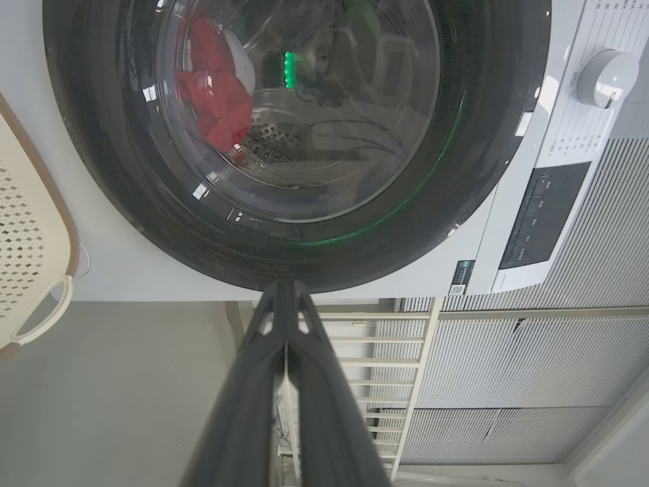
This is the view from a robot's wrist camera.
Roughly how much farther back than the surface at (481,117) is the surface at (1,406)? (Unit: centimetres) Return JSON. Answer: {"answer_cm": 9.8}
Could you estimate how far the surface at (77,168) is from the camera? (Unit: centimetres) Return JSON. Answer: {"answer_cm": 37.1}
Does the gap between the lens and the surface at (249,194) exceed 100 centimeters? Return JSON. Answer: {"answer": false}
